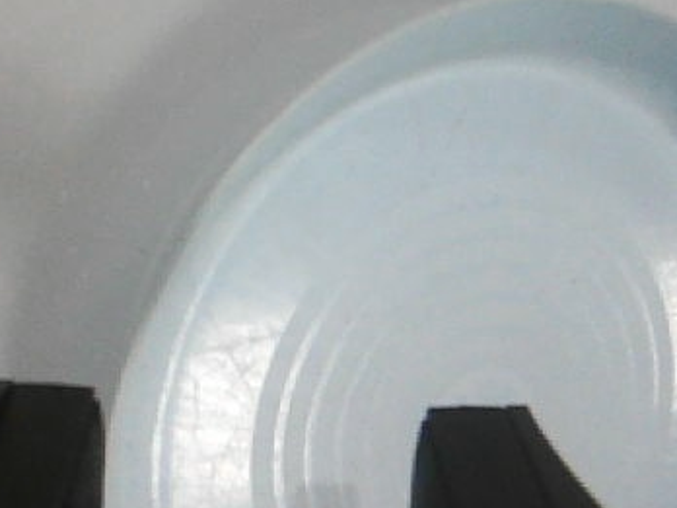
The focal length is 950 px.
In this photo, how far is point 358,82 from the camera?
0.184m

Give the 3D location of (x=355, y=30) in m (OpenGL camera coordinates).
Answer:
(0.003, 0.043, -0.182)

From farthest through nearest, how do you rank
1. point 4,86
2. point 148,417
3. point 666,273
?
point 666,273, point 148,417, point 4,86

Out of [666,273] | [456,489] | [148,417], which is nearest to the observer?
[456,489]

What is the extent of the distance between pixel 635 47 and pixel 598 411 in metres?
0.084

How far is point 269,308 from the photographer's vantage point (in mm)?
185

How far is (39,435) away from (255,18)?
9.6 cm

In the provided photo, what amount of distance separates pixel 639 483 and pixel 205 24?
0.156 metres

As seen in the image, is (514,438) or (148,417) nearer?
(514,438)

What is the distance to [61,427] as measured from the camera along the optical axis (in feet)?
0.342

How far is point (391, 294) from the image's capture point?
198 millimetres

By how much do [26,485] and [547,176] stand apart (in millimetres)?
146

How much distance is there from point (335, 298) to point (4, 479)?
103 millimetres

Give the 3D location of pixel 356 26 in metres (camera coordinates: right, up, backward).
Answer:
(0.003, 0.044, -0.183)

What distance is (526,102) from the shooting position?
0.205m

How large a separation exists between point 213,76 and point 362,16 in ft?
0.107

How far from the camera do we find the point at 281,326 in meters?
0.186

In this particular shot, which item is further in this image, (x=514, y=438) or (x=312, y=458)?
(x=312, y=458)

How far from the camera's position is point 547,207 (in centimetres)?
21.3

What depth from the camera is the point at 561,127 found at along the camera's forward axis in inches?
8.31

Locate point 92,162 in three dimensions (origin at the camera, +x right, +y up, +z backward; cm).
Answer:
(-4.3, 1.6, -16.3)

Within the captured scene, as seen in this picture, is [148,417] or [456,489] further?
[148,417]

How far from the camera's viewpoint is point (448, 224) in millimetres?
201
